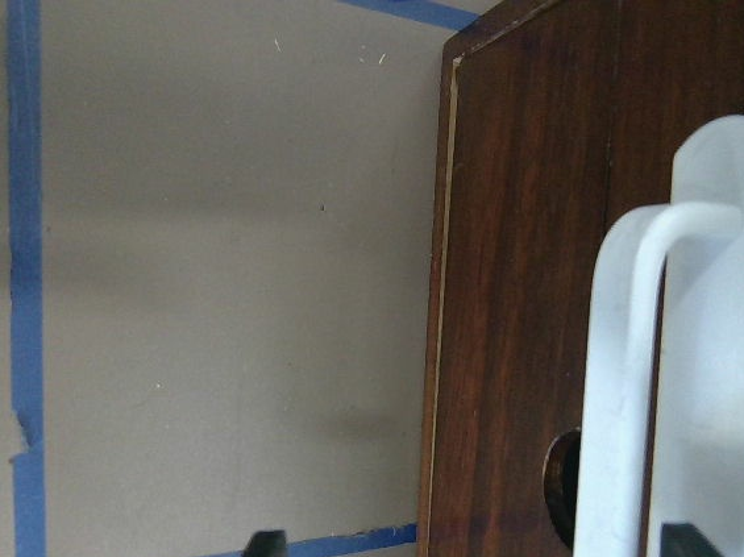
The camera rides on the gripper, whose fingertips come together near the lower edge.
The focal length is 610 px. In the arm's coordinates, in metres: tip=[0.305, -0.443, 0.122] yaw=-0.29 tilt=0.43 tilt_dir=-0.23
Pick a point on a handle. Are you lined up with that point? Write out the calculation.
Handle: pixel (718, 233)
Going straight down, the gripper lands at: (334, 430)
Offset right in the image ≈ 0.042 m
Offset up in the image ≈ 0.078 m
Image right, in the arm's axes = (cos(yaw), sin(yaw)) = (cos(-0.29), sin(-0.29)) = (0.958, -0.286)
Image up, in the arm's axes = (-sin(yaw), cos(yaw)) = (0.286, 0.958)
Move = offset right * image right + offset up * image up = 0.042 * (0.958, -0.286) + 0.078 * (0.286, 0.958) = (0.063, 0.063) m
Target = tip + move = (0.305, -0.443) + (0.063, 0.063) = (0.368, -0.380) m
Length of the move = sqrt(0.063^2 + 0.063^2) = 0.089 m
Lined up (within 0.02 m)? 0.089 >= 0.02, so no
